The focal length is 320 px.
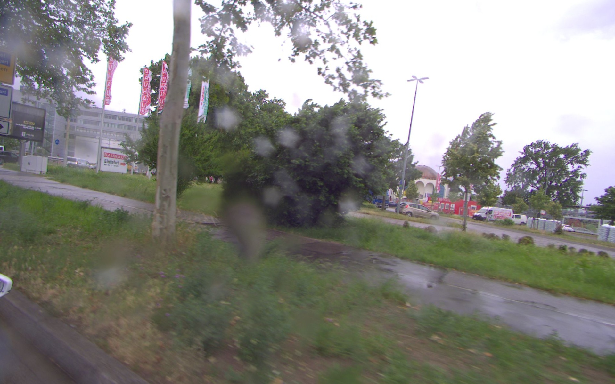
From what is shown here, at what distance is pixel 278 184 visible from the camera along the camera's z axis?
11.9 meters

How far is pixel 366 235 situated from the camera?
11.3m

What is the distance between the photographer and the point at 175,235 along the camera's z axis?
16.7ft

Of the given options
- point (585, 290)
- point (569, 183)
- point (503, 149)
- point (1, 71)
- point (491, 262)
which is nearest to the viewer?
point (585, 290)

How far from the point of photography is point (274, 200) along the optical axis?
11.4 meters

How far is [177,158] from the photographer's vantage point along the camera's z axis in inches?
201

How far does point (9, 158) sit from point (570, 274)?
1857cm

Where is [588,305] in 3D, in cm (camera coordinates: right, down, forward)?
(576, 208, 650)

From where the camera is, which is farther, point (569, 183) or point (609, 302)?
point (569, 183)

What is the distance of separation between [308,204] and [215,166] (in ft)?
30.1

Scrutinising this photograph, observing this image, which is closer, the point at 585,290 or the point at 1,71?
the point at 585,290

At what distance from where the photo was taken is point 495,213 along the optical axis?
46896mm

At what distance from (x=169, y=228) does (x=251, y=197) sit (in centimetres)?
827

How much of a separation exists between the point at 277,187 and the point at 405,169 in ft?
80.1

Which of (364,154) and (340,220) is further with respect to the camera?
(340,220)

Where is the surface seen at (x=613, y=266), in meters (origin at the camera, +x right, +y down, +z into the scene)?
(9.12, 1.89, 9.47)

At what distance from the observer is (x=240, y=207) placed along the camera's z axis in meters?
13.9

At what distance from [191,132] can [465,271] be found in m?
14.7

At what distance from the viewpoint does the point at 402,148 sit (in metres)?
32.5

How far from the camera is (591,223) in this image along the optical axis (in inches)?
2379

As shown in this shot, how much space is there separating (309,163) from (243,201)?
4.81 meters

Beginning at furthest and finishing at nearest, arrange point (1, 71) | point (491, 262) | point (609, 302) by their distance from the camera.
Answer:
point (1, 71)
point (491, 262)
point (609, 302)

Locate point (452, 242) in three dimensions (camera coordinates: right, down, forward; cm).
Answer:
(548, 153, 1211)
